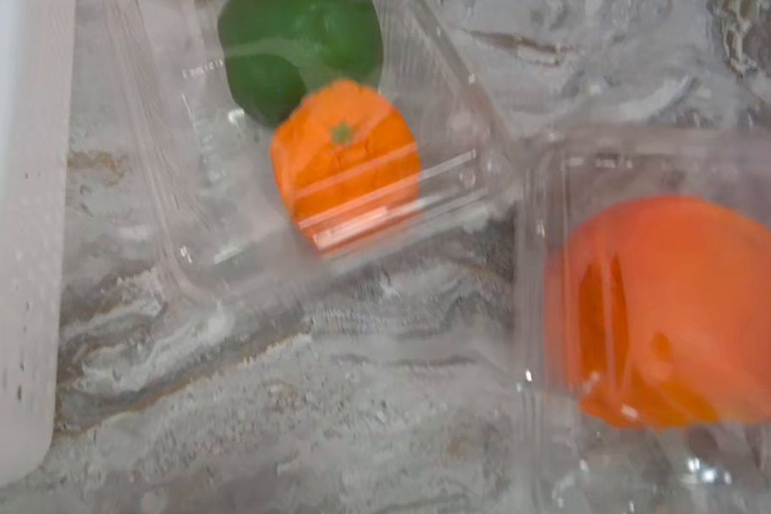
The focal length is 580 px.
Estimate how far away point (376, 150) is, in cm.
22.3
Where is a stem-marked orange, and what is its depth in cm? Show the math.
Location: (347, 162)
Edges: (315, 92), (375, 231)
Span in the image = sqrt((375 - 315)^2 + (231 - 92)^2) = 151 px
Real span ≈ 5.7 cm
Distance = focal length * real span / span in the image = 580 * 5.7 / 151 = 21.9 cm
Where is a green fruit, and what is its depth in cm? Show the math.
Location: (298, 24)
Edges: (225, 67), (373, 6)
Span in the image = sqrt((373 - 225)^2 + (67 - 6)^2) = 160 px
Real span ≈ 6.9 cm
Distance = focal length * real span / span in the image = 580 * 6.9 / 160 = 25.0 cm
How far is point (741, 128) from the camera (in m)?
0.265
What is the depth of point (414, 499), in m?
0.216
